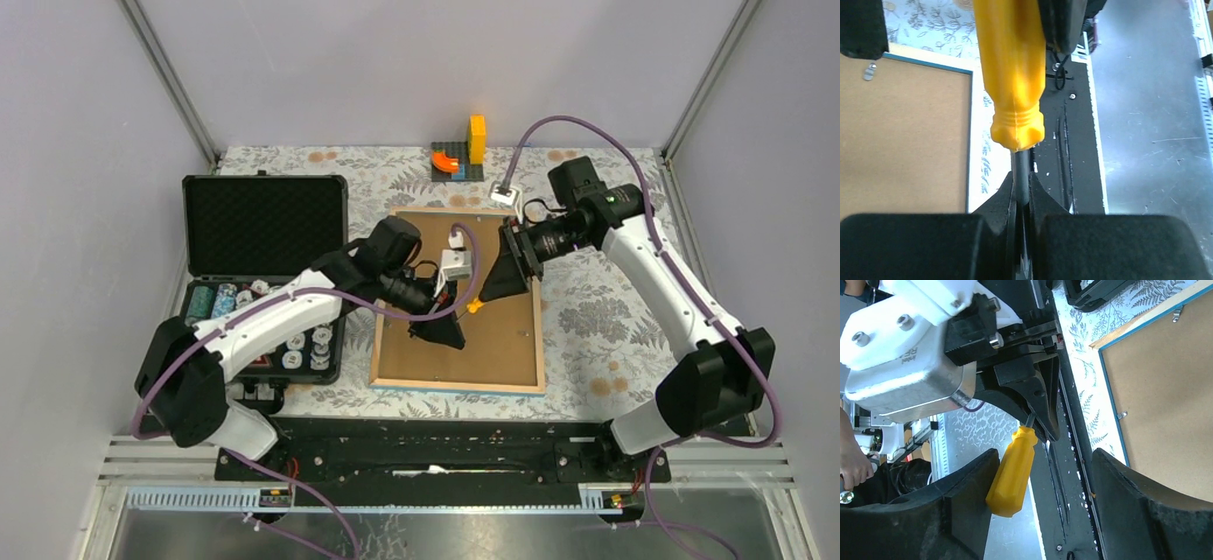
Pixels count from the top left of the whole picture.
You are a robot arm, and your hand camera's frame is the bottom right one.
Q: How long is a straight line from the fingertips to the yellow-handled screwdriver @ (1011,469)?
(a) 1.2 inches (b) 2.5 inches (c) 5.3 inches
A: (a)
